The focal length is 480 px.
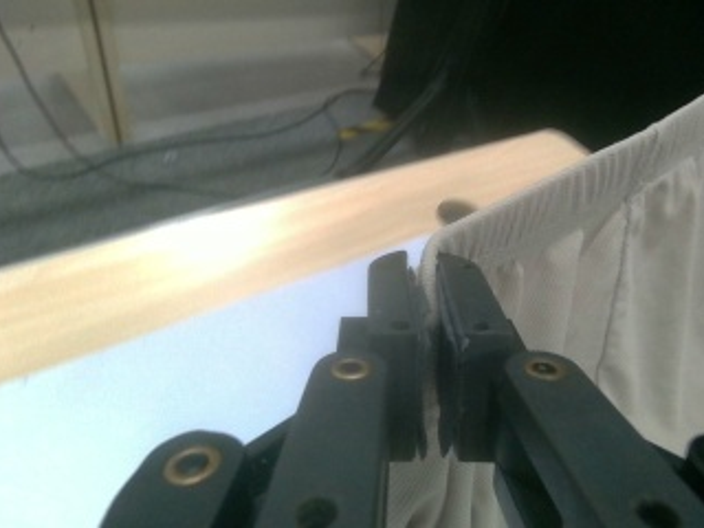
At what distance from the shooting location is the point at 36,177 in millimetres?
1285

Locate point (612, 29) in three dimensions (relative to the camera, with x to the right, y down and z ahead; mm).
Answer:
(544, -489, 965)

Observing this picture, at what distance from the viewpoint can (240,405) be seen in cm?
26.9

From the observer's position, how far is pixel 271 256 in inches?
14.45

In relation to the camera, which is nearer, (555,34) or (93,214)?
(555,34)

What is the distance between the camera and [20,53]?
44.00 inches

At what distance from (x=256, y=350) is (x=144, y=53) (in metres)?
1.272

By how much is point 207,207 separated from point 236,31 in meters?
0.527

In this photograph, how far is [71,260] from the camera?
1.111 ft

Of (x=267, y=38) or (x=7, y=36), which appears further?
(x=267, y=38)

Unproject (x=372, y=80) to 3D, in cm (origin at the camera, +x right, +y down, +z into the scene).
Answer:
(8.4, -73.0, 189.5)

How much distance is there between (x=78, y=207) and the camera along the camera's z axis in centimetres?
125.5

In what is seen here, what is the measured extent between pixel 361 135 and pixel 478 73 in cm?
51.1

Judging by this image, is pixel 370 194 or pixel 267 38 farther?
pixel 267 38

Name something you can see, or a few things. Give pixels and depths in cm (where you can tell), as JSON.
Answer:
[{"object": "pale wooden strip", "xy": [181, 265], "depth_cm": 34.8}, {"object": "shorts", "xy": [667, 273]}]

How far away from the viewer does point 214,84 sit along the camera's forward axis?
1586 millimetres

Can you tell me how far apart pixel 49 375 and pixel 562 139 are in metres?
0.580

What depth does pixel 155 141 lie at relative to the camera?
1472 millimetres
